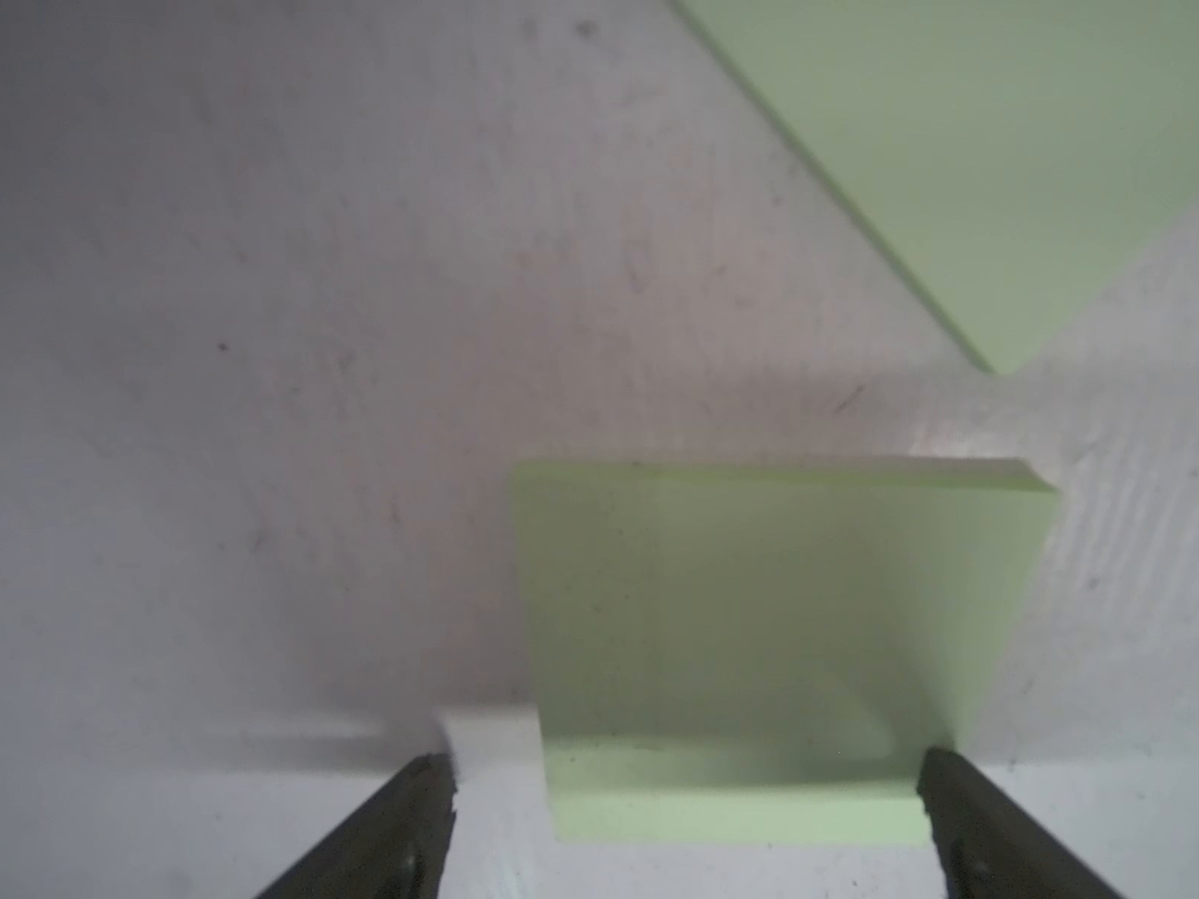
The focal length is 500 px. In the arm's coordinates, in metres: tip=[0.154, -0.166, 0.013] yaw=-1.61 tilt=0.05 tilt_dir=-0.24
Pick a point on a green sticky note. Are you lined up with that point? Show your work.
Green sticky note: pixel (772, 619)
Spot straight below the gripper: (654, 757)
Error right in the picture ≈ 0.019 m
Error up in the picture ≈ 0.032 m
Picture right, in the arm's axes = (cos(yaw), sin(yaw)) = (cos(-1.61), sin(-1.61)) = (-0.039, -0.999)
Picture up, in the arm's axes = (-sin(yaw), cos(yaw)) = (0.999, -0.039)
Move = error right × picture right + error up × picture up = 0.019 × (-0.039, -0.999) + 0.032 × (0.999, -0.039) = (0.031, -0.020) m
New position = tip + move = (0.154, -0.166) + (0.031, -0.020) = (0.185, -0.186) m
Length of the move = √(0.031² + (-0.020)²) = 0.037 m
Lined up (within 0.02 m)? 0.037 ≥ 0.02, so no
